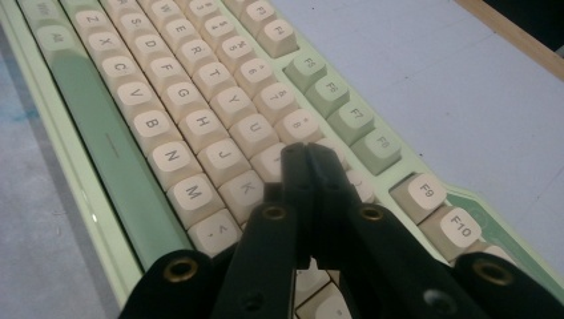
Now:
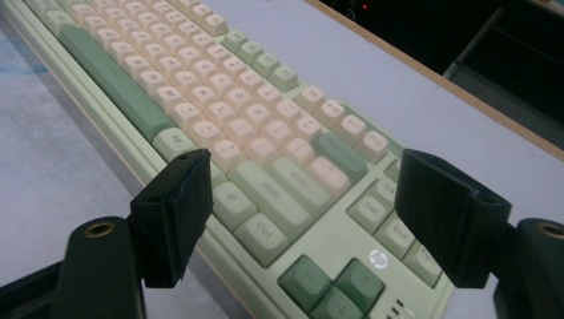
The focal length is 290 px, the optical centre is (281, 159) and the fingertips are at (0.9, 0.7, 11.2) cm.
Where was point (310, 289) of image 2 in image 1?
out of view
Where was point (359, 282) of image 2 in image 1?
out of view
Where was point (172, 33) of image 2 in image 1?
[212, 59]
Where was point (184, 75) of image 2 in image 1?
[221, 148]
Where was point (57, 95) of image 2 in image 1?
[49, 160]
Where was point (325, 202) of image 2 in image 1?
out of view
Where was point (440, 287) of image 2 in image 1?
out of view
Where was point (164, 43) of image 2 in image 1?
[198, 79]
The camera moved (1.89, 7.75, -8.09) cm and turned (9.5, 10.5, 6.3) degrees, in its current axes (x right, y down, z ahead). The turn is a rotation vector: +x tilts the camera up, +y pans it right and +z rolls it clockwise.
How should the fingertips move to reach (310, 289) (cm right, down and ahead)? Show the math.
Match in image 1: out of view, so can't triangulate
Depth by eye ≈ 12.5 cm
Right of the camera = (x - centre x) * depth / focal length = (310 - 281) * 12.5 / 290 = 1.2 cm
Down from the camera = (y - centre y) * depth / focal length = (289 - 159) * 12.5 / 290 = 5.6 cm
From the fingertips = (right, down, depth) - fingertips = (1.2, 5.6, 12.5) - (0.9, 0.7, 11.2) = (0.3, 4.9, 1.3) cm
Would the fingertips close on that exact spot? no
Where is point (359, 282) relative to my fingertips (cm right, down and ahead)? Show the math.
Match in image 1: out of view, so can't triangulate
Depth by eye ≈ 13.2 cm
Right of the camera = (x - centre x) * depth / focal length = (359 - 281) * 13.2 / 290 = 3.6 cm
Down from the camera = (y - centre y) * depth / focal length = (282 - 159) * 13.2 / 290 = 5.6 cm
From the fingertips = (right, down, depth) - fingertips = (3.6, 5.6, 13.2) - (0.9, 0.7, 11.2) = (2.7, 4.9, 2.0) cm
Would the fingertips close on that exact spot? no
